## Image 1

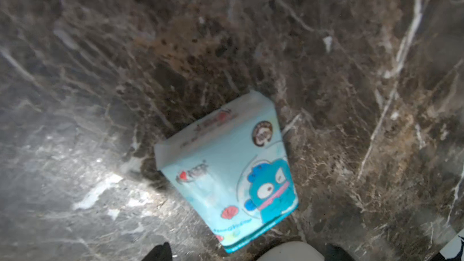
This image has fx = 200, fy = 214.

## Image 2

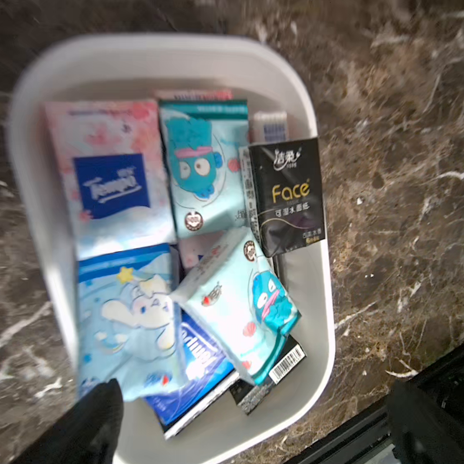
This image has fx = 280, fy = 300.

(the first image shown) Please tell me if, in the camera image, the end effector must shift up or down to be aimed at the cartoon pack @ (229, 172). up
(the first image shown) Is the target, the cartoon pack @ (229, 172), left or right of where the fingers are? left
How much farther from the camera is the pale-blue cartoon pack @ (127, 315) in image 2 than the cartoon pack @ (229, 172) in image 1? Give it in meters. 0.059 m
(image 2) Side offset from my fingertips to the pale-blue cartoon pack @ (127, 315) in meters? 0.068 m left
